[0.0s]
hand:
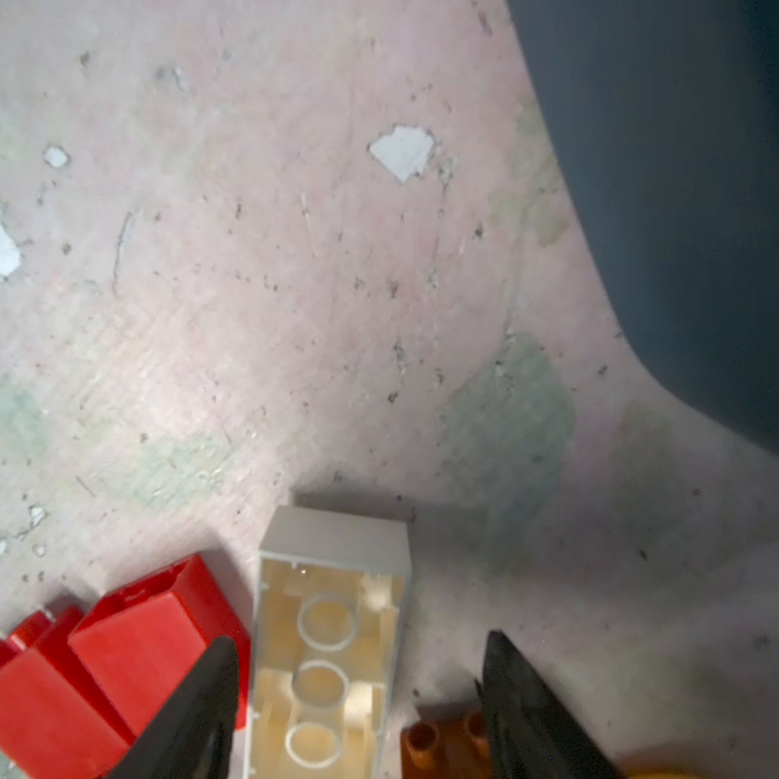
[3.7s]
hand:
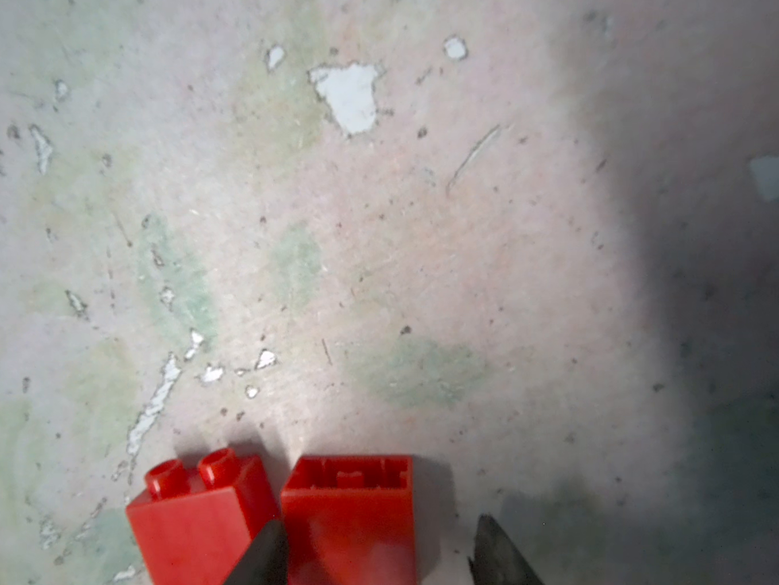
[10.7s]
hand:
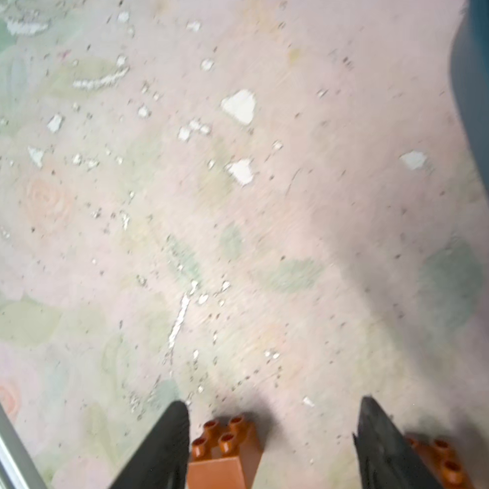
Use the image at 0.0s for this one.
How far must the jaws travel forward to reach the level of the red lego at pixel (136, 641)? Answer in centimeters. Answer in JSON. {"result_cm": 1}
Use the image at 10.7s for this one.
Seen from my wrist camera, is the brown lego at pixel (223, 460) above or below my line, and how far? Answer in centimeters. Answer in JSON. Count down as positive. {"down_cm": 8}
